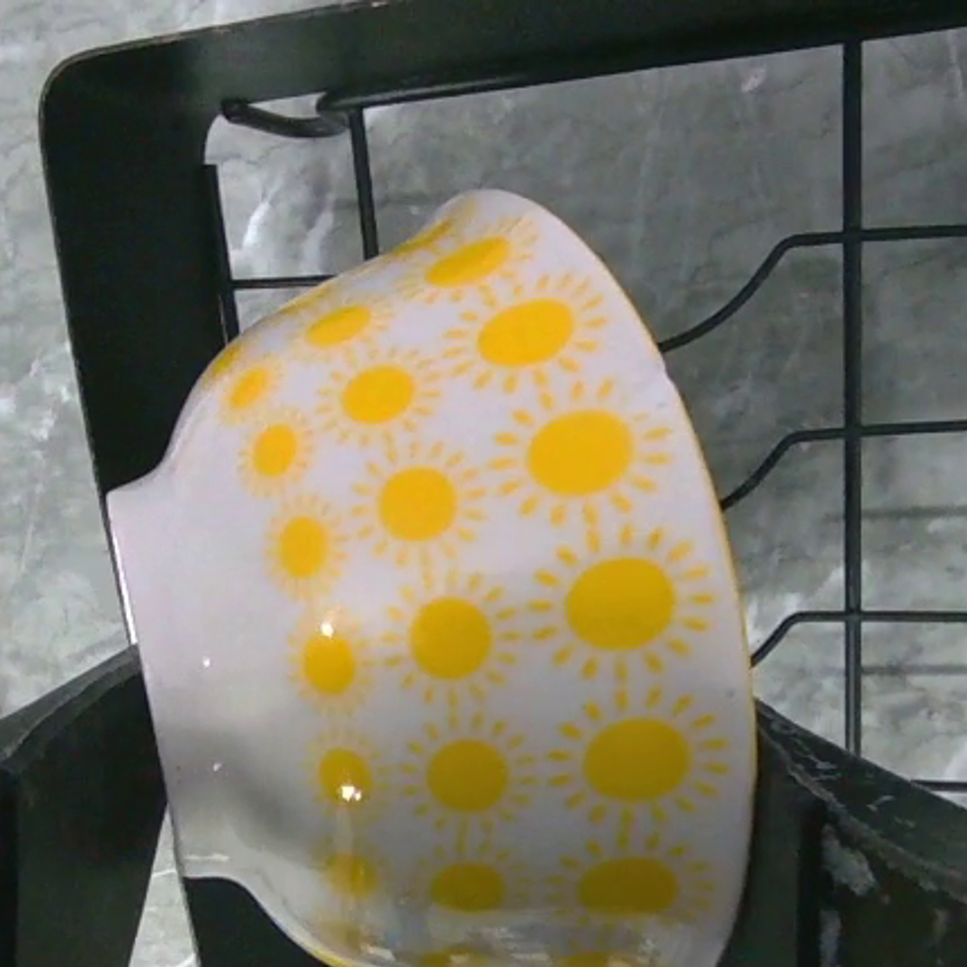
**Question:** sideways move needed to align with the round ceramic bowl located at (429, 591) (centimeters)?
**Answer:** 0.4 cm to the right

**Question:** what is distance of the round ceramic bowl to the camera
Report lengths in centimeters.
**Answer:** 9.5 cm

